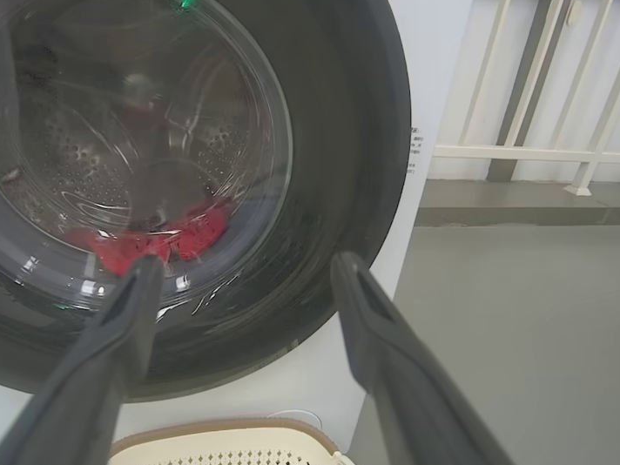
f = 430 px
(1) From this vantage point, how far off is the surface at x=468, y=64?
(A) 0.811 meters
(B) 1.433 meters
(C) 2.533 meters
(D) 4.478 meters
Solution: B
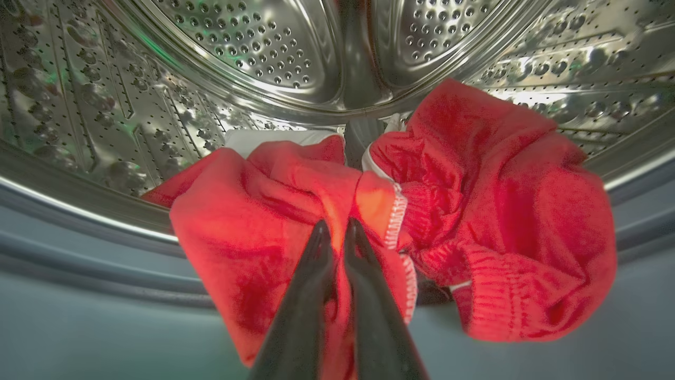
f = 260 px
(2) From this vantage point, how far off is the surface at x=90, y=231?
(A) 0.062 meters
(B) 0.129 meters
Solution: B
